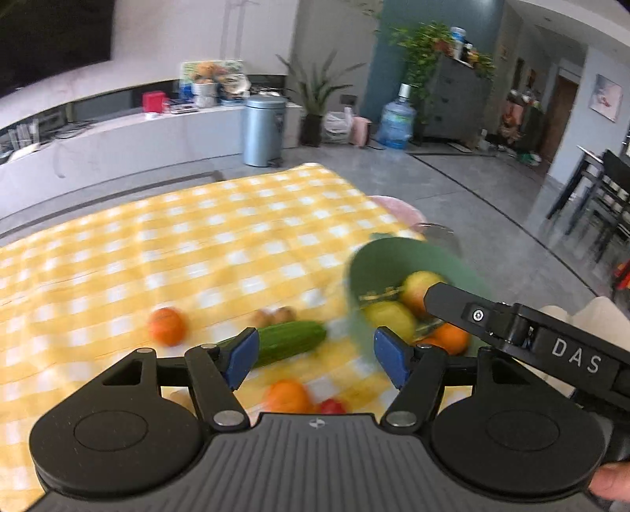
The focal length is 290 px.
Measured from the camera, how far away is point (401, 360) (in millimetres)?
107

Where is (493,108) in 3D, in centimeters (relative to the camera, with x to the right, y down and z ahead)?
(246.8, -217.4, 314.5)

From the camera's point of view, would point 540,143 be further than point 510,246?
Yes

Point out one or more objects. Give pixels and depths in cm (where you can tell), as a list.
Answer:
- potted plant (315, 98): 183.2 cm
- apple (419, 289)
- small red fruit (333, 405): 25.0 cm
- cucumber (289, 340): 28.9 cm
- yellow checked cloth (205, 236): 44.0 cm
- water jug (398, 117)

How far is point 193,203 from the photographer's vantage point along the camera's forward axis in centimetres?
50.5

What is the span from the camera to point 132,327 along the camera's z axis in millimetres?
295

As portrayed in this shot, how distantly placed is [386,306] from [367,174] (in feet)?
5.249

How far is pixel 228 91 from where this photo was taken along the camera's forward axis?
5.043 feet

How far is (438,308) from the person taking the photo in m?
0.142

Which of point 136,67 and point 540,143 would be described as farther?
point 540,143

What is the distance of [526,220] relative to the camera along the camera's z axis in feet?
5.784

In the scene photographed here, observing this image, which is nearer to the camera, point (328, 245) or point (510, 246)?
point (328, 245)

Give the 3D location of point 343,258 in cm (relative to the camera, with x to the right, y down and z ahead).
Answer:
(4.0, -0.9, 44.7)

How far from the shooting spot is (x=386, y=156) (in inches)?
82.53

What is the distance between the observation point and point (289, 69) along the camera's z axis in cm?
172.0

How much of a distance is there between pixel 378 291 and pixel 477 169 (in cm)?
264.2

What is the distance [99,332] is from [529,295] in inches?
59.48

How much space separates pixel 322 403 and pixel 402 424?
222mm
